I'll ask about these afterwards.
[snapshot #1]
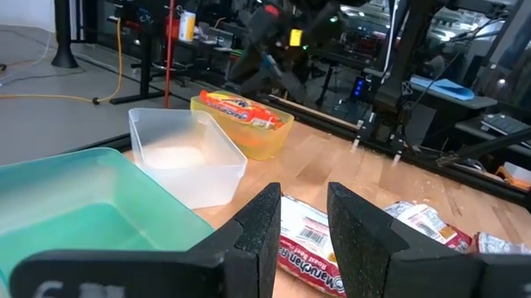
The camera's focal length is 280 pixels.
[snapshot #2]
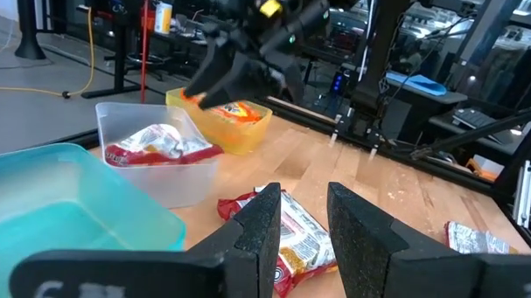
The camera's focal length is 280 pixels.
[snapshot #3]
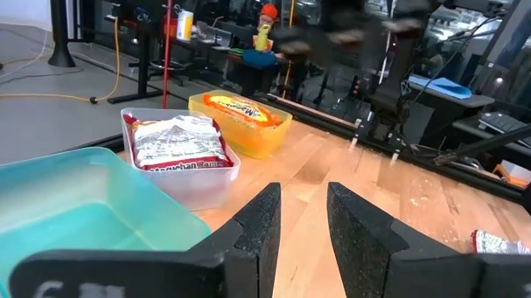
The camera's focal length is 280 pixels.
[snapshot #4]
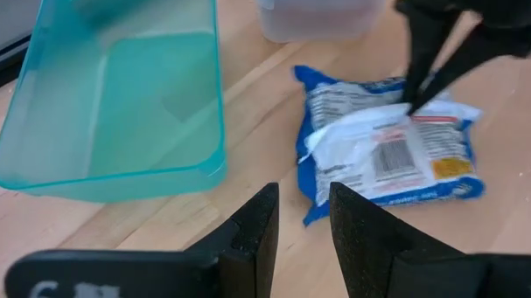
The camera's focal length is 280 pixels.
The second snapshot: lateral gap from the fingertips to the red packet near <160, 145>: 0.153 m to the left
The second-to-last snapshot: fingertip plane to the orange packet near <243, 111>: 0.417 m
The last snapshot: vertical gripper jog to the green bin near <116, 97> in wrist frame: 0.009 m up
